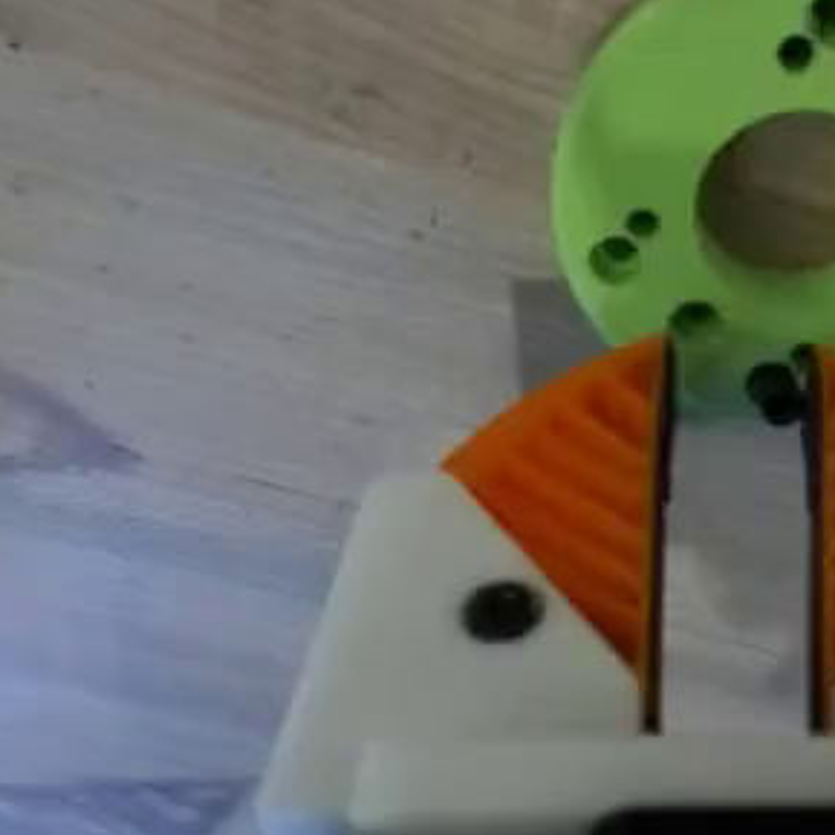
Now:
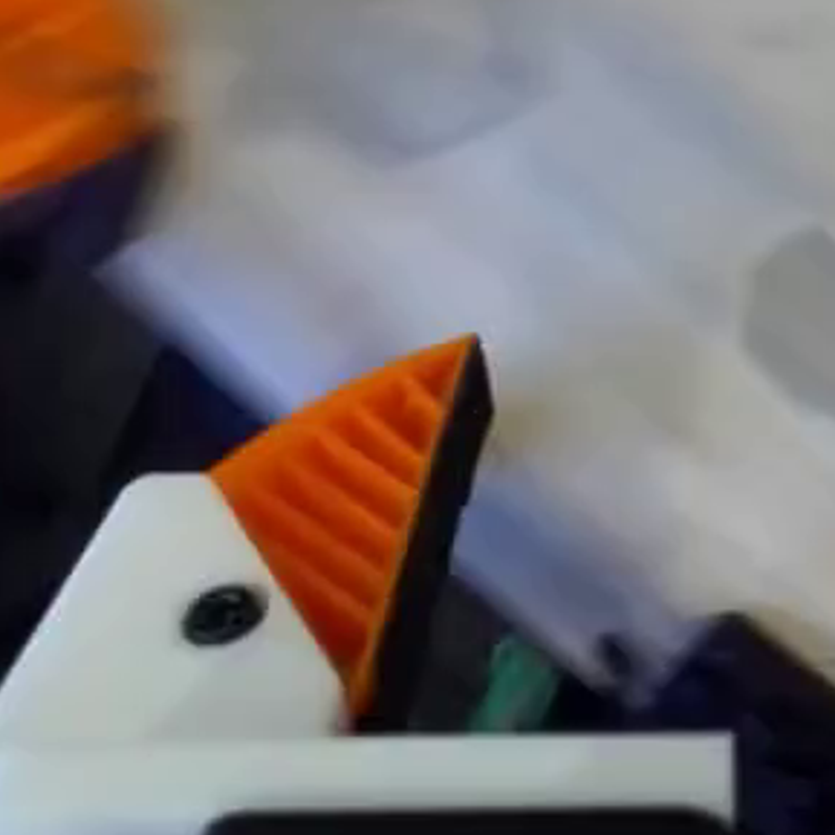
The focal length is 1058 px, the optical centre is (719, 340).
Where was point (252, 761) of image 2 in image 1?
on the gripper
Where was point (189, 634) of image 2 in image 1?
on the gripper
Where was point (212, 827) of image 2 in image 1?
on the gripper
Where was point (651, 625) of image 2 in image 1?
out of view
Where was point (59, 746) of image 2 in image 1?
on the gripper
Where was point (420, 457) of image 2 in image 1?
on the gripper
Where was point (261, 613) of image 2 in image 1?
on the gripper
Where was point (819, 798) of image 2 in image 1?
out of view
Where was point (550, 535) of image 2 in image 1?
out of view
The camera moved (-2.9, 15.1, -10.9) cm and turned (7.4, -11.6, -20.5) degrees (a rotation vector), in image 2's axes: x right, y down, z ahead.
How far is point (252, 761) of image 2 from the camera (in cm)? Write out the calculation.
Match in image 1: it moves with the camera, so can't triangulate
Estimated depth ≈ 9.7 cm
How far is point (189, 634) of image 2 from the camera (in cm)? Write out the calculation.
Match in image 1: it moves with the camera, so can't triangulate
Estimated depth ≈ 11.5 cm
